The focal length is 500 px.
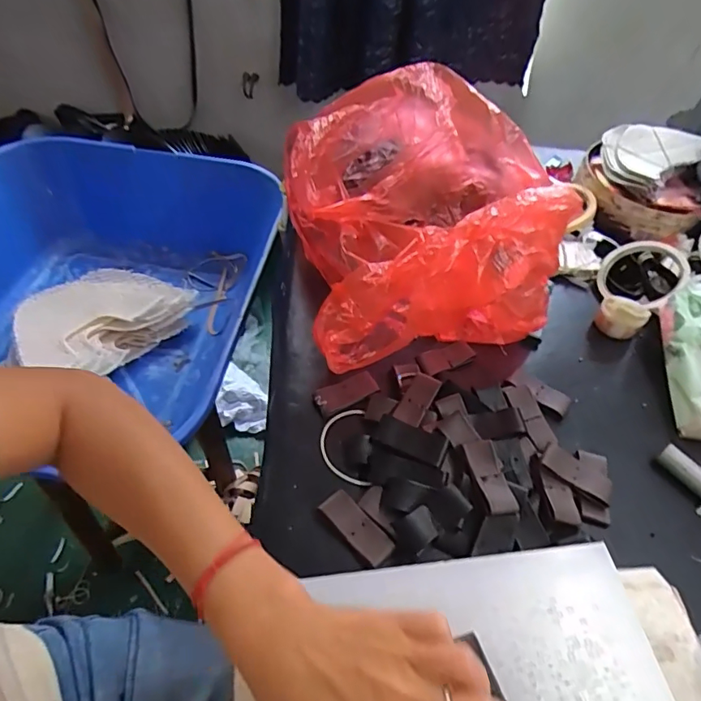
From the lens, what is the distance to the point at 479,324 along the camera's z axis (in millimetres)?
544

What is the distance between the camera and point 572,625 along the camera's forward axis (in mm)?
324

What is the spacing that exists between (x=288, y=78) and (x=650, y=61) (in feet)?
3.343

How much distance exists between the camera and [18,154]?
905 millimetres

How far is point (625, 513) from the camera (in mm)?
432

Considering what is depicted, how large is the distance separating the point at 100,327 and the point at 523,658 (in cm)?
71.8

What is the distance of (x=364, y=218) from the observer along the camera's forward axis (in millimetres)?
555

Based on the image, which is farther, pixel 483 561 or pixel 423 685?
pixel 483 561

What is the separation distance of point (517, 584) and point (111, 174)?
0.959 m

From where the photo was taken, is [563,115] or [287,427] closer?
[287,427]

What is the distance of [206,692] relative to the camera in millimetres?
404

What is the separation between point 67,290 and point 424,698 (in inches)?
31.17

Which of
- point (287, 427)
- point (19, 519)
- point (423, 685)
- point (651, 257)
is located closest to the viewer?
point (423, 685)

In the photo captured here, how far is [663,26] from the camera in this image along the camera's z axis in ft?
4.299

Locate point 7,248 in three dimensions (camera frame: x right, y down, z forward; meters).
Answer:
(-0.592, -0.176, 0.871)

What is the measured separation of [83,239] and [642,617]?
1008mm

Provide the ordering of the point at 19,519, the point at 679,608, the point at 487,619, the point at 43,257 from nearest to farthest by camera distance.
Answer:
the point at 487,619
the point at 679,608
the point at 43,257
the point at 19,519

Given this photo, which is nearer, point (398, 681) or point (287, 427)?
point (398, 681)

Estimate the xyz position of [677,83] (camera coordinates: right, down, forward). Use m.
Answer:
(0.937, -0.767, 1.447)

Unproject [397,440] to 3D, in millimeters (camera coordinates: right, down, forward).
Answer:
(40, 77, 428)

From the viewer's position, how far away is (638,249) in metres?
0.601

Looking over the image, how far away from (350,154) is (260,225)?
39.3 cm

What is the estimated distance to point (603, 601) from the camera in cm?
33.8
